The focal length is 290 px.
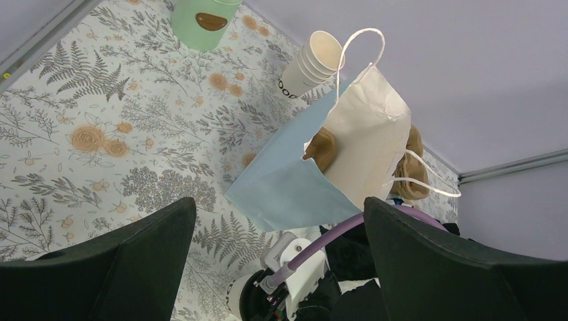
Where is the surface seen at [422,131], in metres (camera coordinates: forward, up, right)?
(0.933, 0.105, 0.445)

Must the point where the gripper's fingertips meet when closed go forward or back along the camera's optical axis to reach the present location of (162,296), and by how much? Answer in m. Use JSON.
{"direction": "back", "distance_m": 0.041}

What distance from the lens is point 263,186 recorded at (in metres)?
0.43

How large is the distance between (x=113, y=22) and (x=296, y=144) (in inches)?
16.73

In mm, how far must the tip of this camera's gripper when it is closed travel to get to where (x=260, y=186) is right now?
287

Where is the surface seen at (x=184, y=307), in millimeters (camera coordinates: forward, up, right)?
(452, -227, -159)

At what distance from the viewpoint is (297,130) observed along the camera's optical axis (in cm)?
43.0

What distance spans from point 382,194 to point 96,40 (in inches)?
21.05

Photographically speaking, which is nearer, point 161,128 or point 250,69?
point 161,128

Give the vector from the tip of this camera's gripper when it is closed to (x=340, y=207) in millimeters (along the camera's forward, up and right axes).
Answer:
(214, -37, 72)

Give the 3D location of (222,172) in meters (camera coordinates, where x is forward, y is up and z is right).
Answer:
(0.550, -0.018, -0.121)

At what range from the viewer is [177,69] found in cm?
56.0

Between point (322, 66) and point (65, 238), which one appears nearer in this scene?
point (65, 238)

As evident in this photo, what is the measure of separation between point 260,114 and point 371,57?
351mm

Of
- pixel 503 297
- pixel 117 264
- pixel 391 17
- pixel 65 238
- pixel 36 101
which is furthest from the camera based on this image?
pixel 391 17

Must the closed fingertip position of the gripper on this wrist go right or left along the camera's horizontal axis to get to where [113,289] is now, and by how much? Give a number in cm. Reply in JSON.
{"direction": "left", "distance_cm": 4.4}

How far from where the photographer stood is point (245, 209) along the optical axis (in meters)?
0.52

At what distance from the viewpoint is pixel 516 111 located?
0.77 m

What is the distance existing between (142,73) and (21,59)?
0.540 ft

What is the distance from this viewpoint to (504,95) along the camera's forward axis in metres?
0.74

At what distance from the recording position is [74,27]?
0.48 m

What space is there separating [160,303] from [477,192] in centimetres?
115.6

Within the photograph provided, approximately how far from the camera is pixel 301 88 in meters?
0.63

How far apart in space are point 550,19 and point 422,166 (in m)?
0.40

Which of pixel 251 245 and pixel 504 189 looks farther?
pixel 504 189

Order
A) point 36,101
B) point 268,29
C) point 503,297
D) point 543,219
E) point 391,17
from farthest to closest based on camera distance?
point 543,219, point 268,29, point 391,17, point 36,101, point 503,297

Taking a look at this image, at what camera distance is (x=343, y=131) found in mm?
556
